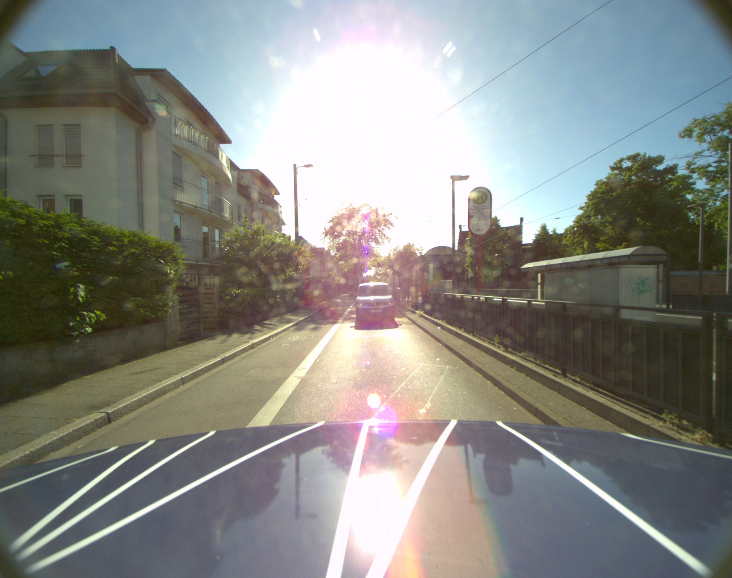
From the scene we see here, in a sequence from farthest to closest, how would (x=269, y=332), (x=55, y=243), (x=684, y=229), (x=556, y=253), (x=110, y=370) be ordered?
1. (x=684, y=229)
2. (x=556, y=253)
3. (x=269, y=332)
4. (x=110, y=370)
5. (x=55, y=243)

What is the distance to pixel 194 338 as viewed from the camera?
282 inches

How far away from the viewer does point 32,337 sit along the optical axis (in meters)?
3.60

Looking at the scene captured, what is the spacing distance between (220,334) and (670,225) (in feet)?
184

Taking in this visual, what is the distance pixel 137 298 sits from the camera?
17.0ft

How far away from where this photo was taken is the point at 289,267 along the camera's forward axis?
15.5 m

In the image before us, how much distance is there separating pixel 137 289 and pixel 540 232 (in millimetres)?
43286

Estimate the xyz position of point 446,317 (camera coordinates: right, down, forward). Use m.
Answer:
(2.54, 0.83, 8.21)

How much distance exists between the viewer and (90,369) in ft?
14.3

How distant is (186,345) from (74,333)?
3.05 metres

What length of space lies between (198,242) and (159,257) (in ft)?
30.8

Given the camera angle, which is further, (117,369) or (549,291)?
(117,369)

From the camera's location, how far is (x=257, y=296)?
10.9 m

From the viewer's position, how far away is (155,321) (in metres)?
5.64

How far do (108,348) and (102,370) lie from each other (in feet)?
1.26

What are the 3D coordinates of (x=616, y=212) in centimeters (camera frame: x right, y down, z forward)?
(3480, -1106, 3595)

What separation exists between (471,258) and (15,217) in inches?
2132

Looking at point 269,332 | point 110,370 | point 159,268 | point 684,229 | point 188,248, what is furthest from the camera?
point 684,229

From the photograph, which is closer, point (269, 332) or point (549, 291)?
point (549, 291)

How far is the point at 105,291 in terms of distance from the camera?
4555 mm

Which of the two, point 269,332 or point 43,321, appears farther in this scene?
point 269,332

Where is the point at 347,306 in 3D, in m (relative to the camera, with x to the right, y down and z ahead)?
(-1.71, 1.25, 22.09)

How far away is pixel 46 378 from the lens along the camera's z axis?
3.79 m
